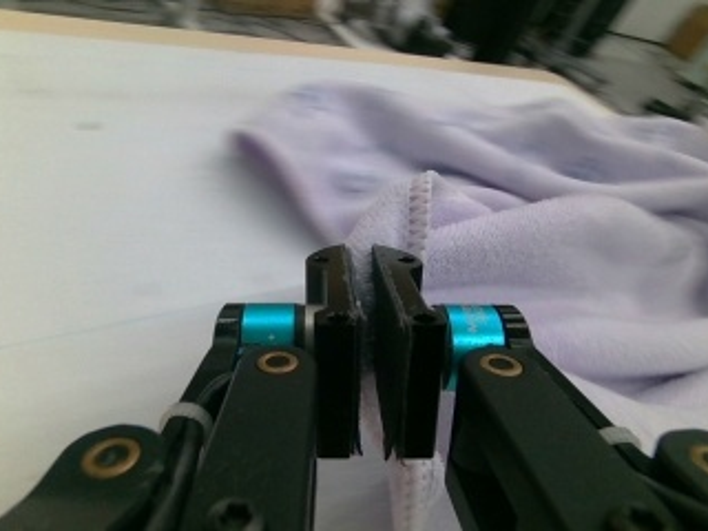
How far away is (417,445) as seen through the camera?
0.278 ft

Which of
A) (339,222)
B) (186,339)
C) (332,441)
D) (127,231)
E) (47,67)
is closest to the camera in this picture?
(332,441)

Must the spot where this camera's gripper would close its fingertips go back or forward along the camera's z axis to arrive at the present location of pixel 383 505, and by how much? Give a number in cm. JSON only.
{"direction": "forward", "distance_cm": 2.8}

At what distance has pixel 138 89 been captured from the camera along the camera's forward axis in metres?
0.25

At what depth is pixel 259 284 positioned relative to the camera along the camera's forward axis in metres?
0.18

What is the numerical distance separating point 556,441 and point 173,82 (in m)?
0.27

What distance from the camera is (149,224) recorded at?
0.18 meters

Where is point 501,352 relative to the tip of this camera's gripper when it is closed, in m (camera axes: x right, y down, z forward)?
(0.023, 0.006, -0.039)

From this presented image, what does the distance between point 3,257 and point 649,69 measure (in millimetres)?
4836

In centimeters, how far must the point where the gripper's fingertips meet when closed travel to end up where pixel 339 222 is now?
9.9

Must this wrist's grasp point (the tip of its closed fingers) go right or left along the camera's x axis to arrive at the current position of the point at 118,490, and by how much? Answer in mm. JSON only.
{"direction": "left", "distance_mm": 24}

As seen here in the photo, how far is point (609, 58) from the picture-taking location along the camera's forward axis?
12.635 ft

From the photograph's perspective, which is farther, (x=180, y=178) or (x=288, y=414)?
(x=180, y=178)

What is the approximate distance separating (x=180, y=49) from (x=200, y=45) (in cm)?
2.0

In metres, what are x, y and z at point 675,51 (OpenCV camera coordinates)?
(2.661, -1.778, 4.214)

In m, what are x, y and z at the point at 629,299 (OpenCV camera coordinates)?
(0.121, 0.015, 0.223)

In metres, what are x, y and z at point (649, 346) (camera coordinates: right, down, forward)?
(0.113, 0.031, 0.194)

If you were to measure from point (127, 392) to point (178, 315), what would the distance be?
3.3 centimetres

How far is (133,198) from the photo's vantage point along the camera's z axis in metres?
0.19

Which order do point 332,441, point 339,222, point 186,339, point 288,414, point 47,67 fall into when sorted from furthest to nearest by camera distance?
1. point 47,67
2. point 339,222
3. point 186,339
4. point 332,441
5. point 288,414

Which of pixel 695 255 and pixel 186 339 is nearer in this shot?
pixel 186 339

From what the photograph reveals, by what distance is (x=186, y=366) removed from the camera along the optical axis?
14.9cm

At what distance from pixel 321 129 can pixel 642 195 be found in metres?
0.16

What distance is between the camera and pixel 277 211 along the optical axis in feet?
0.72

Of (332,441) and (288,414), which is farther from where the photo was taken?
(332,441)

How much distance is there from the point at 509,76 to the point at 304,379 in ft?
1.82

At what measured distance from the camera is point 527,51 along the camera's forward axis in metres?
3.10
